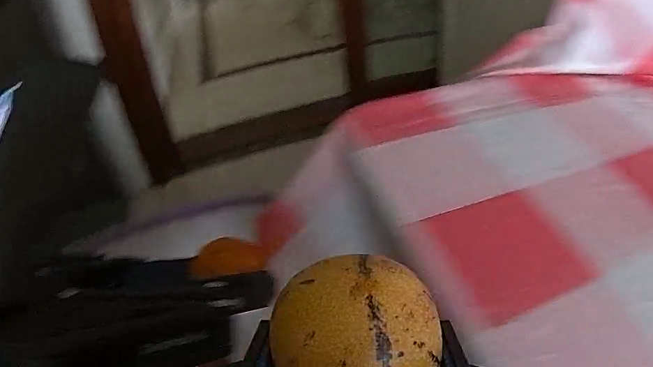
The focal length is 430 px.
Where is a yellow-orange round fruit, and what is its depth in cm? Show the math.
Location: (353, 323)
Edge pixels: (270, 345), (441, 345)
Apparent size = 441 − 270 = 171 px
Real size ≈ 4.1 cm
Depth = focal length × real size ÷ apparent size = 430 × 4.1 ÷ 171 = 10.3 cm
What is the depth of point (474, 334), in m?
0.135
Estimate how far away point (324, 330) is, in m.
0.095
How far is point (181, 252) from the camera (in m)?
0.397
